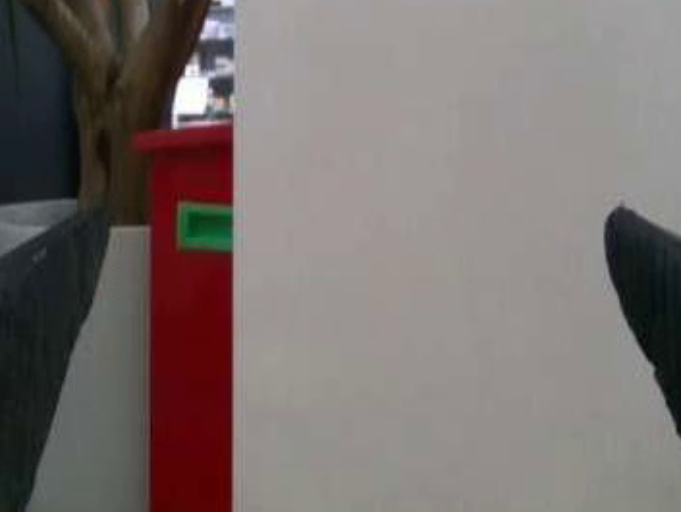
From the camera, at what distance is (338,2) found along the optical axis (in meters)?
0.497

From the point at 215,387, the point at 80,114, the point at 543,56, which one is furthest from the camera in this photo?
the point at 80,114

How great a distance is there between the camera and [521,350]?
484mm

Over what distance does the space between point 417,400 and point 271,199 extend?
0.173 meters

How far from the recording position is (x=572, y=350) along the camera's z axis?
1.559ft

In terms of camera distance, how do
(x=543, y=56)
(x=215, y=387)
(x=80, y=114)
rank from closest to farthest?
1. (x=543, y=56)
2. (x=215, y=387)
3. (x=80, y=114)

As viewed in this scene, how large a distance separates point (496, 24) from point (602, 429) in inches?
9.43

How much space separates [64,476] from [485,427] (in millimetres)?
567

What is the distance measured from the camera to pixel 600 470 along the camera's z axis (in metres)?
0.476

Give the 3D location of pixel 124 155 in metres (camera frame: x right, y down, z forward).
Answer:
(-0.316, -0.109, 0.887)

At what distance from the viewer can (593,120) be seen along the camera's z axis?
460mm

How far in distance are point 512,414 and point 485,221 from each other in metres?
0.113

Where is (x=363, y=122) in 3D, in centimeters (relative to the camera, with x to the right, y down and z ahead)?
(1.8, -8.0, 50.0)

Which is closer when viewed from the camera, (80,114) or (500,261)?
(500,261)

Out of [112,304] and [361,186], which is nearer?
[361,186]

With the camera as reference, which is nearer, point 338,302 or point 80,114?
point 338,302

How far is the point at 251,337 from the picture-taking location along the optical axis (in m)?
0.537

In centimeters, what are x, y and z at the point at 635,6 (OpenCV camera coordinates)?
(20.9, -13.3, 44.7)

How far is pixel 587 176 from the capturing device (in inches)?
18.25

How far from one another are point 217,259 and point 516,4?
1.217 ft

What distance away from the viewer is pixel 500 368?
489mm

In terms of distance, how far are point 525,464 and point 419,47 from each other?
0.835ft

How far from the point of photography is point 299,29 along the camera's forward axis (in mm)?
507
